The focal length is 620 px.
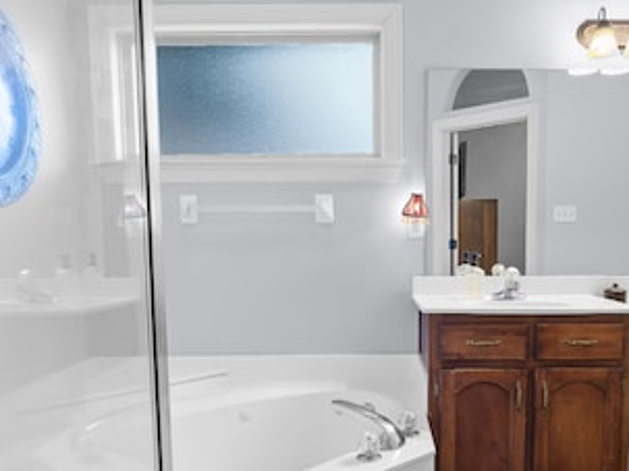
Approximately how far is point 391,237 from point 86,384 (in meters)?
1.79

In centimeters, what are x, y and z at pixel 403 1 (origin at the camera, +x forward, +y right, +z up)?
(272, 39, 98)

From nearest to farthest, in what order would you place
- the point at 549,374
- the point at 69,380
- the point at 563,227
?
1. the point at 69,380
2. the point at 549,374
3. the point at 563,227

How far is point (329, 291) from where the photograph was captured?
2.76m

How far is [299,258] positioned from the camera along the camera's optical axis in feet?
9.05

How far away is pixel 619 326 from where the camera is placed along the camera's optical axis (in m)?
2.15

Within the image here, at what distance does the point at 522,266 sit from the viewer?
2.65 m

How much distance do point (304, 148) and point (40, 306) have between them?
1.85 m

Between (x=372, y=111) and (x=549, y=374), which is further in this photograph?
(x=372, y=111)

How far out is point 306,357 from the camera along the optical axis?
2.73m

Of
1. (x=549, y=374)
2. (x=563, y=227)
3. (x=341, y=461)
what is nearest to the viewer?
(x=341, y=461)

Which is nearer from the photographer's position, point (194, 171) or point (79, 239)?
point (79, 239)

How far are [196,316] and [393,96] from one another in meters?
1.28

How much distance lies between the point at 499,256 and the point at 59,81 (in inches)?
79.0

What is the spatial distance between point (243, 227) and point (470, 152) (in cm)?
103

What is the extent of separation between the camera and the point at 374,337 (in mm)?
2734

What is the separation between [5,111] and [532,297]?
2166 millimetres

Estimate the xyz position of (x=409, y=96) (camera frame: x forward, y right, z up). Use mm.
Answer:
(2717, 423, 589)

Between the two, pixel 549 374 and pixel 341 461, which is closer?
pixel 341 461

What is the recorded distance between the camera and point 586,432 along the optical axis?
214 cm

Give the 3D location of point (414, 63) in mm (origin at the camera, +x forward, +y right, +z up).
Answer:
(2714, 440, 727)

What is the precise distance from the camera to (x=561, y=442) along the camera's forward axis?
2.15 metres

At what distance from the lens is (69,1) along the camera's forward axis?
1165mm
